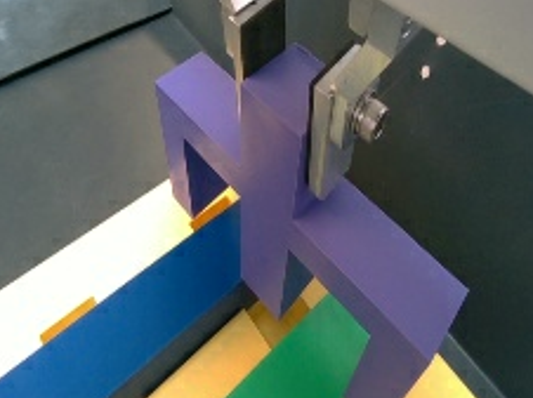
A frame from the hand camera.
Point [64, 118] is 0 millimeters above the table.
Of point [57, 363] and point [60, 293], point [57, 363] is higher.
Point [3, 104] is 0 millimeters above the table.
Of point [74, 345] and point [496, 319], point [496, 319] is lower.
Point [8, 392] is 81 millimeters above the table.
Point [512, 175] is 101 millimeters above the table.
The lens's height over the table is 263 millimeters.
